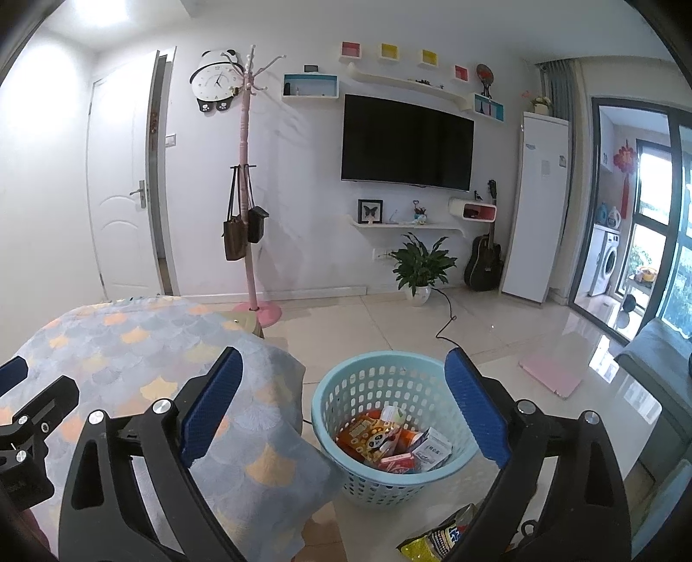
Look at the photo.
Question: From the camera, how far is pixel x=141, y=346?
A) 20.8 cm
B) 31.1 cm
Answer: B

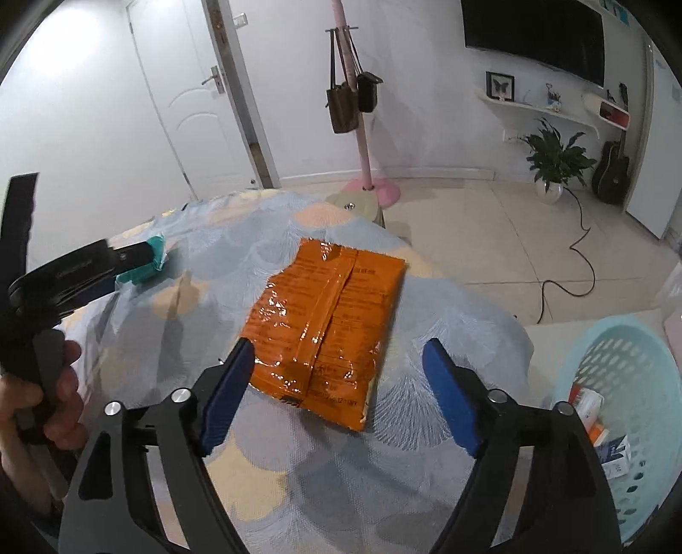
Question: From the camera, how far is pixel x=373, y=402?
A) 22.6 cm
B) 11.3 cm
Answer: B

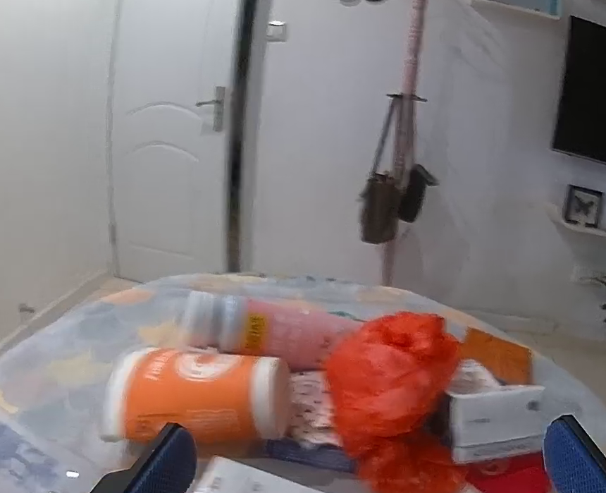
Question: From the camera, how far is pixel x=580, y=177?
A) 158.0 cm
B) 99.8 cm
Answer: A

